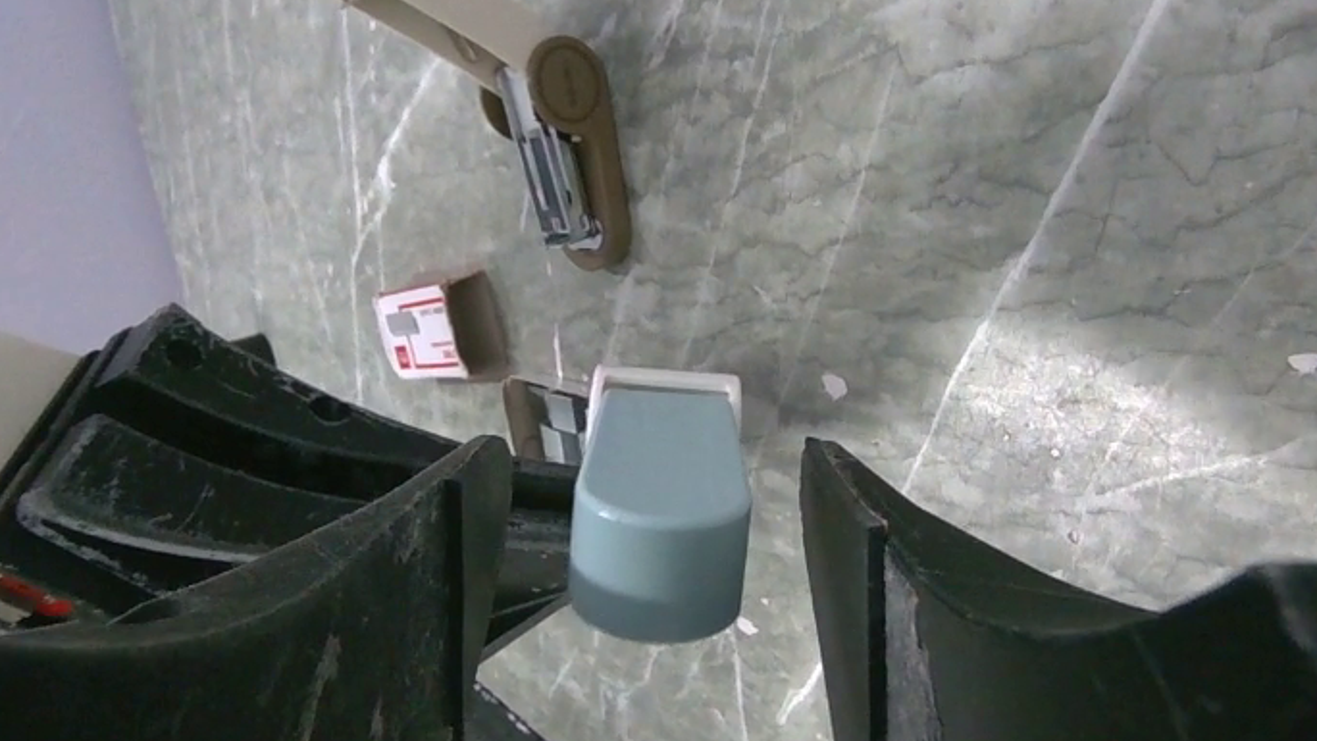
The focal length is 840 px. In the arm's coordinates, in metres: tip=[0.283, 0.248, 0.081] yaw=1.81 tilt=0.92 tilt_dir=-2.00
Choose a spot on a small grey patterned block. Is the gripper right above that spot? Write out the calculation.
Small grey patterned block: pixel (557, 418)
Where the gripper would land: (699, 435)
Error right in the picture ≈ -0.116 m
Error up in the picture ≈ -0.051 m (as if seen from straight overhead; perspective puts the point's pixel above the landing spot)
Picture right, in the arm's axes = (cos(yaw), sin(yaw)) = (cos(1.81), sin(1.81)) = (-0.237, 0.972)
Picture up, in the arm's axes = (-sin(yaw), cos(yaw)) = (-0.972, -0.237)
Move = error right · picture right + error up · picture up = -0.116 · (-0.237, 0.972) + (-0.051) · (-0.972, -0.237) = (0.077, -0.101) m
Target = tip + move = (0.283, 0.248) + (0.077, -0.101) = (0.360, 0.147) m
Length of the move = √(0.077² + (-0.101)²) = 0.127 m
Lined up (within 0.02 m)? 0.127 ≥ 0.02, so no
